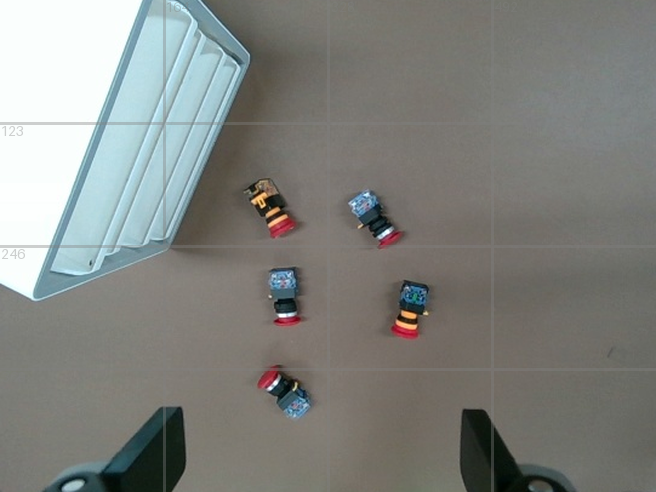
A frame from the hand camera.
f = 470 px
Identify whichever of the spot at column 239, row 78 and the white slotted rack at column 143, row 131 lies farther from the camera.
The spot at column 239, row 78
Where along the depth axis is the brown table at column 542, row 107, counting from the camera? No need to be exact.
0.61 metres
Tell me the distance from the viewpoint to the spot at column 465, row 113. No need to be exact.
0.62 metres
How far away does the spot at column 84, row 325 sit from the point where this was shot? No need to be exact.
0.69 metres
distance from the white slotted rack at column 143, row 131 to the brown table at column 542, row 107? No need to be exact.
0.49 metres
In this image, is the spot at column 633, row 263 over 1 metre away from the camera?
No
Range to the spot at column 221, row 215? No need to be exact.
0.66 metres
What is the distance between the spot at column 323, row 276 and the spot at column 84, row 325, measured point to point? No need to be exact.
0.36 metres
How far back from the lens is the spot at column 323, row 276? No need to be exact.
0.66 metres
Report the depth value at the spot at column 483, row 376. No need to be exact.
0.67 metres
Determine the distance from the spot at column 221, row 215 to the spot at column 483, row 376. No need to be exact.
0.44 metres
